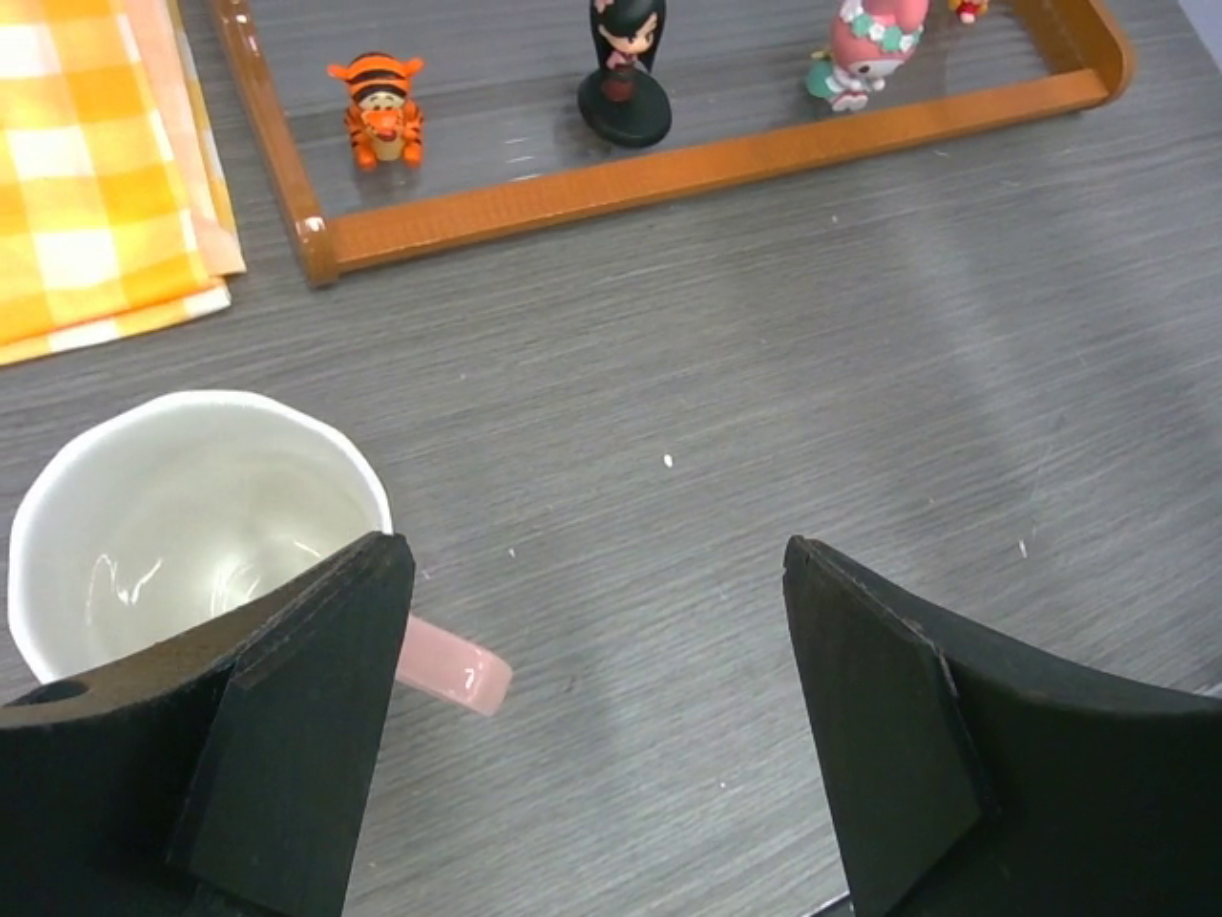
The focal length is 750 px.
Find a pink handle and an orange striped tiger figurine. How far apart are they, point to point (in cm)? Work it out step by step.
Pink handle: pixel (443, 663), depth ≈ 18.9 cm
Orange striped tiger figurine: pixel (384, 119), depth ≈ 28.0 cm
Gap across the image ≈ 18.5 cm
Depth gap = 28.0 - 18.9 = 9.1 cm
Total distance = sqrt(gap across the image^2 + depth gap^2) = sqrt(18.5^2 + 9.1^2) = 20.6 cm
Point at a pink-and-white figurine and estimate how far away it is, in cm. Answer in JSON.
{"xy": [875, 33], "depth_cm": 34.5}
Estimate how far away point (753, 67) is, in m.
0.405
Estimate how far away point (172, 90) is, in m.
0.316
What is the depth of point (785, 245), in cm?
38.2
